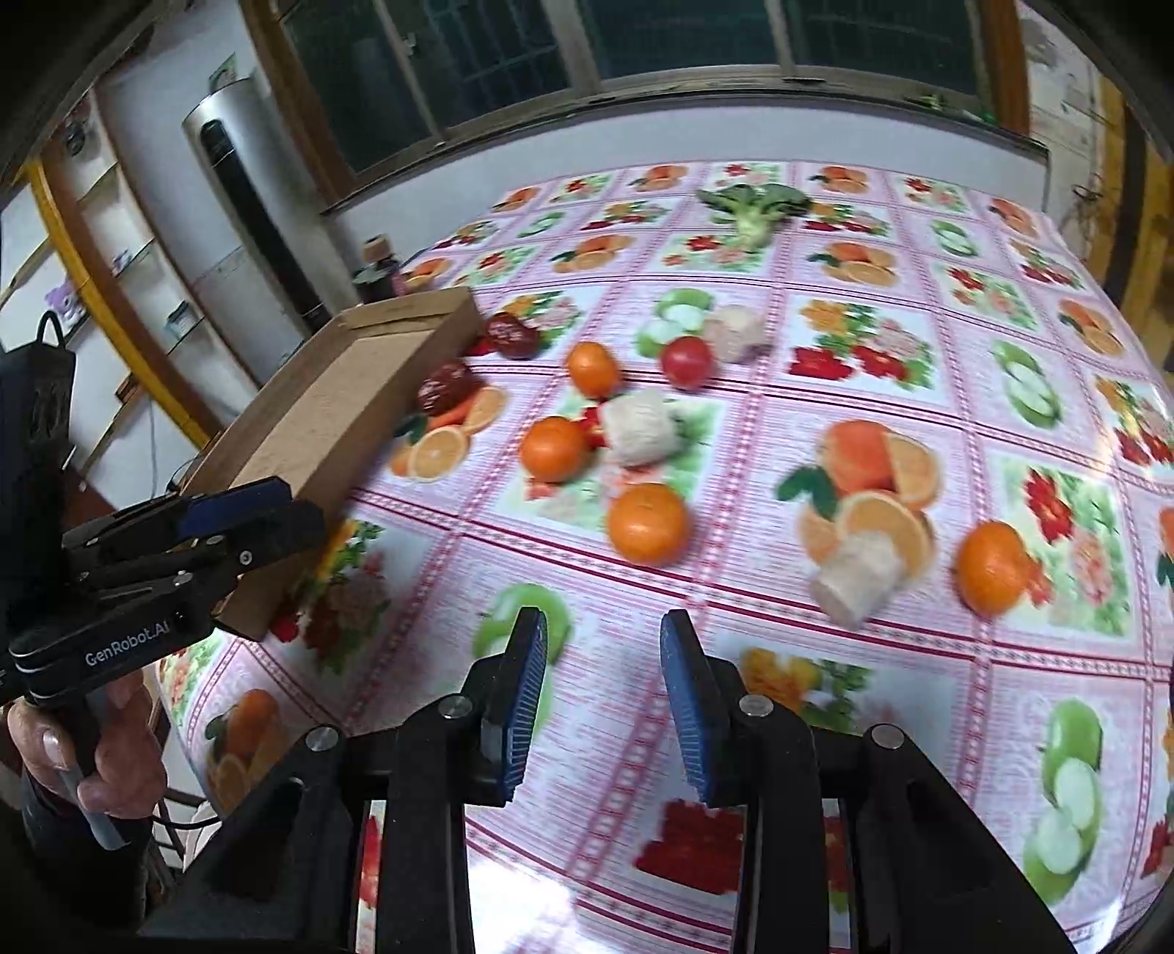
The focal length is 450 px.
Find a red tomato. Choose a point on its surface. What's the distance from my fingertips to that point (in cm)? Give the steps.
Where the fingertips would meet: at (602, 629), depth ≈ 12.9 cm
Red tomato: at (687, 362), depth ≈ 22.5 cm
Ahead = object depth - fingertip depth = 22.5 - 12.9 = 9.6 cm
Right of the fingertips ≈ 4.5 cm
Down from the fingertips ≈ -11.1 cm
Straight-line distance = sqrt(ahead^2 + right^2 + down^2) = sqrt(9.6^2 + 4.5^2 + (-11.1)^2) = 15.3 cm
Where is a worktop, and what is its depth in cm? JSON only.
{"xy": [844, 646], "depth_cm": 14.4}
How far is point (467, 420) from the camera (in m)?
0.277
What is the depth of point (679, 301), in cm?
29.8
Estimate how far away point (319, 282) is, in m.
1.532
